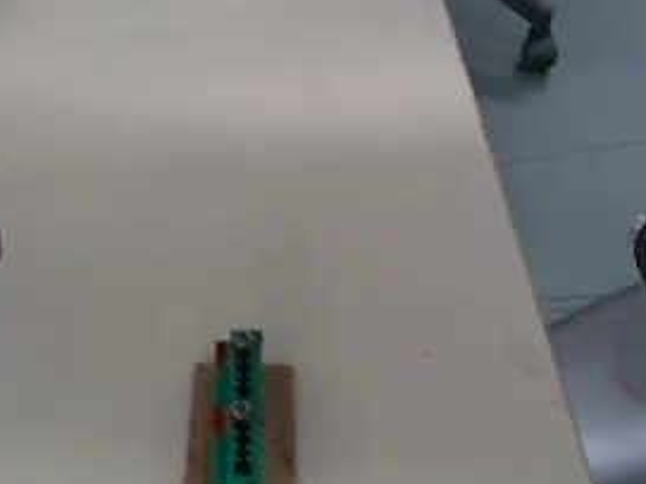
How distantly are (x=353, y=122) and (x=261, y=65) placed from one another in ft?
0.139

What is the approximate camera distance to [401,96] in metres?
0.329

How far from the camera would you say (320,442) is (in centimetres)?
24.7

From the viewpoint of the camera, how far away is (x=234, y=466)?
22.8 centimetres

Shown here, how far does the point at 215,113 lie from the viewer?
31.9 cm

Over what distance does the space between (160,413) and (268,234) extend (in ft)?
0.218

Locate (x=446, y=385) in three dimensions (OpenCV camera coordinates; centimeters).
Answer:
(3.3, 3.8, 25.9)

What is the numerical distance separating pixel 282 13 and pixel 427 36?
5.5 cm

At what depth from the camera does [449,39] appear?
350 millimetres

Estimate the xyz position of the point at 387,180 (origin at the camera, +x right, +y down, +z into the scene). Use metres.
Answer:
(0.020, -0.020, 0.305)

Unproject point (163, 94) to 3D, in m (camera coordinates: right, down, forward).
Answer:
(-0.056, -0.052, 0.324)

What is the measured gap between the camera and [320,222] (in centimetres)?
29.2

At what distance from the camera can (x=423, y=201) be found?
0.299m

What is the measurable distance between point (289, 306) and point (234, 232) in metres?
0.031

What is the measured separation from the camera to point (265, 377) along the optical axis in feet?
0.835

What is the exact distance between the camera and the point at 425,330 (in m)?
0.270
